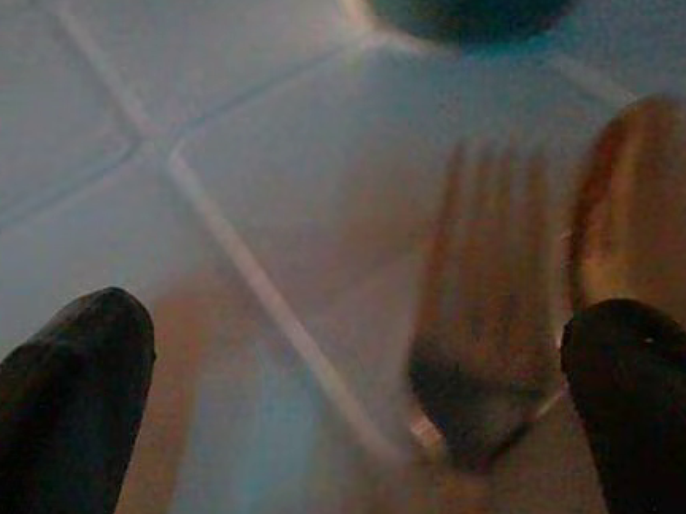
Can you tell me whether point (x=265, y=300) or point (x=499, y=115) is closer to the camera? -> point (x=265, y=300)
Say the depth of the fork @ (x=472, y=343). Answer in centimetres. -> 12.0 cm
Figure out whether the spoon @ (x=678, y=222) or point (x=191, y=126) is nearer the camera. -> the spoon @ (x=678, y=222)
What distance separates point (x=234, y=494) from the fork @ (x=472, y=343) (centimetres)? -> 5.0 cm
